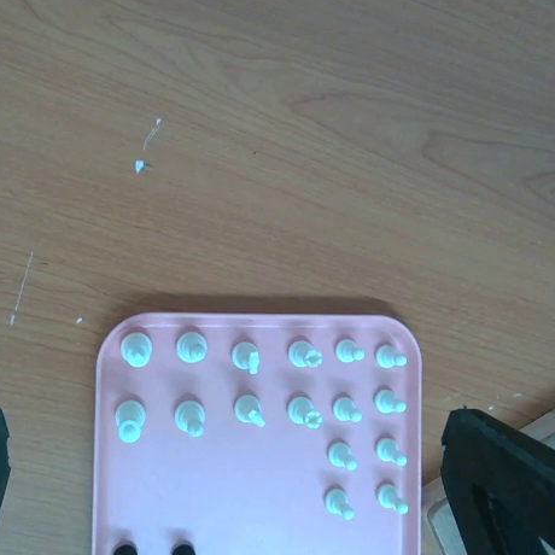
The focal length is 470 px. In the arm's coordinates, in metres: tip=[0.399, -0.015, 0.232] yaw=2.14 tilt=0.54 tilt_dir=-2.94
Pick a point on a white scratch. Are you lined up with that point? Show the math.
White scratch: at (31, 252)
Where the gripper would land: (156, 342)
Gap right in the image ≈ -0.078 m
Gap up in the image ≈ 0.057 m
Image right, in the arm's axes = (cos(yaw), sin(yaw)) = (cos(2.14), sin(2.14)) = (-0.539, 0.842)
Image up, in the arm's axes = (-sin(yaw), cos(yaw)) = (-0.842, -0.539)
Move = gap right × image right + gap up × image up = -0.078 × (-0.539, 0.842) + 0.057 × (-0.842, -0.539) = (-0.006, -0.096) m
Goal = tip + move = (0.399, -0.015) + (-0.006, -0.096) = (0.393, -0.111) m
Distance to move = √((-0.006)² + (-0.096)²) = 0.096 m
Lined up (within 0.02 m)? 0.096 ≥ 0.02, so no
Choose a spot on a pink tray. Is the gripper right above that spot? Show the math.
Pink tray: at (239, 489)
Where the gripper would land: (156, 342)
Gap right in the image ≈ 0.056 m
Gap up in the image ≈ -0.099 m
Image right, in the arm's axes = (cos(yaw), sin(yaw)) = (cos(2.14), sin(2.14)) = (-0.539, 0.842)
Image up, in the arm's axes = (-sin(yaw), cos(yaw)) = (-0.842, -0.539)
Move = gap right × image right + gap up × image up = 0.056 × (-0.539, 0.842) + (-0.099) × (-0.842, -0.539) = (0.053, 0.101) m
Goal = tip + move = (0.399, -0.015) + (0.053, 0.101) = (0.452, 0.086) m
Distance to move = √(0.053² + 0.101²) = 0.114 m
Lined up (within 0.02 m)? 0.114 ≥ 0.02, so no
